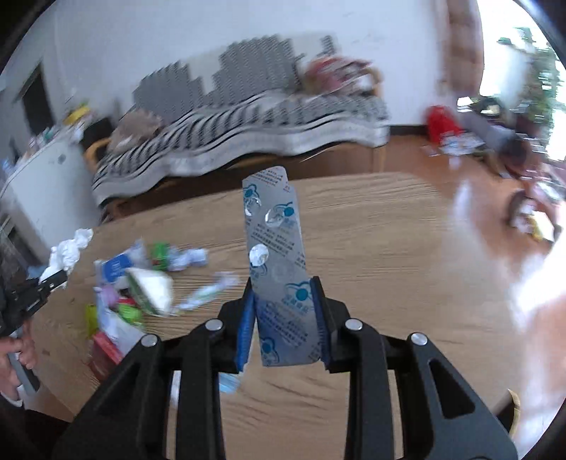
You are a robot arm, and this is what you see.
Looking at this photo, what's the depth of the blue-and-white packet near (117, 268)? Tell me briefly. Answer none if you can't see it.
=> About 0.312 metres.
